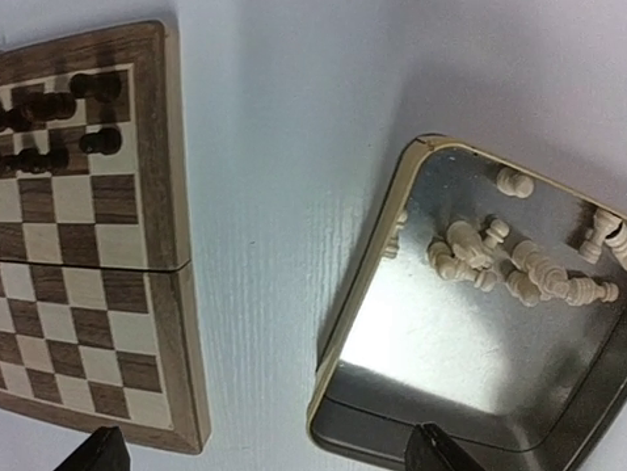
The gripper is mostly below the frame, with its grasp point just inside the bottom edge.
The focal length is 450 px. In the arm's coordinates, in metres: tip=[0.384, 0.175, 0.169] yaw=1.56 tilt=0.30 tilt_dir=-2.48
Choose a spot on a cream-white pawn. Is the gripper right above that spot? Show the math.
Cream-white pawn: pixel (513, 183)
Spot straight below the gripper: (322, 242)
Offset right in the picture ≈ 0.103 m
Offset up in the picture ≈ 0.043 m
Picture right, in the arm's axes = (cos(yaw), sin(yaw)) = (cos(1.56), sin(1.56)) = (0.011, 1.000)
Picture up, in the arm's axes = (-sin(yaw), cos(yaw)) = (-1.000, 0.011)
Move = offset right × picture right + offset up × picture up = 0.103 × (0.011, 1.000) + 0.043 × (-1.000, 0.011) = (-0.042, 0.103) m
Goal = tip + move = (0.384, 0.175) + (-0.042, 0.103) = (0.342, 0.278) m
Distance to move = √((-0.042)² + 0.103²) = 0.111 m
Lined up (within 0.02 m)? 0.111 ≥ 0.02, so no
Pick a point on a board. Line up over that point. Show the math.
Board: pixel (59, 268)
Spot straight below the gripper: (322, 242)
Offset right in the picture ≈ -0.168 m
Offset up in the picture ≈ -0.018 m
Picture right, in the arm's axes = (cos(yaw), sin(yaw)) = (cos(1.56), sin(1.56)) = (0.011, 1.000)
Picture up, in the arm's axes = (-sin(yaw), cos(yaw)) = (-1.000, 0.011)
Move = offset right × picture right + offset up × picture up = -0.168 × (0.011, 1.000) + (-0.018) × (-1.000, 0.011) = (0.016, -0.168) m
Goal = tip + move = (0.384, 0.175) + (0.016, -0.168) = (0.400, 0.007) m
Distance to move = √(0.016² + (-0.168)²) = 0.169 m
Lined up before the move (within 0.02 m)? 0.169 ≥ 0.02, so no
